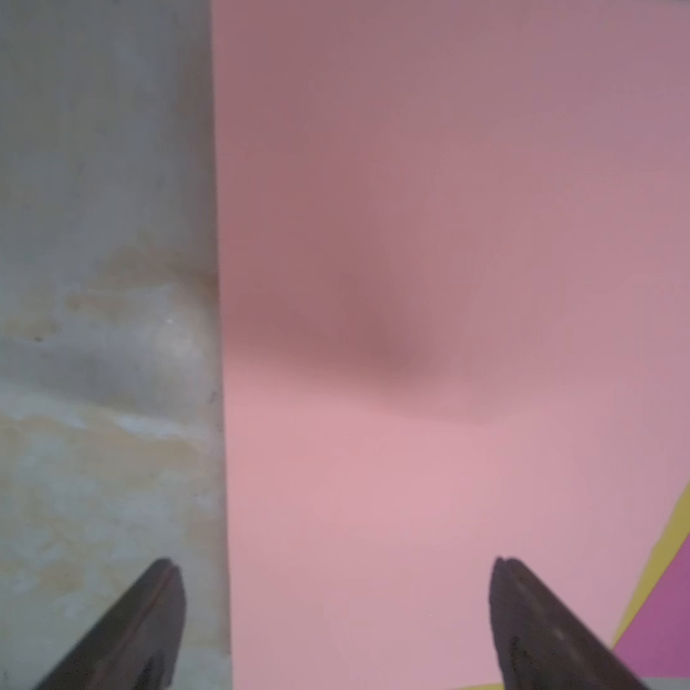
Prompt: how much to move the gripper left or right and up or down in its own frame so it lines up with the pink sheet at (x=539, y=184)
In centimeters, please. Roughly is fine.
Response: It's 5 cm to the right and 7 cm up in the gripper's frame.

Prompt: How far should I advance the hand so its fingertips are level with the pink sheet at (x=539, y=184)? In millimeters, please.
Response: 34 mm along the approach axis.

